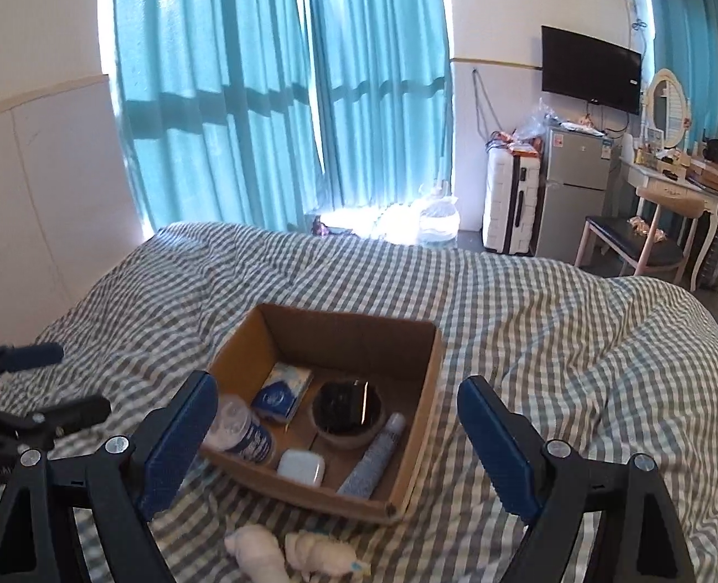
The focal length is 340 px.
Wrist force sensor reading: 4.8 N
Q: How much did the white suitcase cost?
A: I can't tell the suitcase's price from the photo.
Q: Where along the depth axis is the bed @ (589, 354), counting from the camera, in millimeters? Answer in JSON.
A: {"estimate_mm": 407}
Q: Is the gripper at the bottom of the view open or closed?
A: The gripper is open, with its two fingers spread apart.
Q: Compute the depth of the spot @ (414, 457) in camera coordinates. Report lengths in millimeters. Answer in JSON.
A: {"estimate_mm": 257}
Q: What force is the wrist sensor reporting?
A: The wrist sensor is reporting 4.8 N.
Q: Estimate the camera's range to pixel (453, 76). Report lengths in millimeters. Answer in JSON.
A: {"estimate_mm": 1763}
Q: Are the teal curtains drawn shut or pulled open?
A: Mostly drawn shut
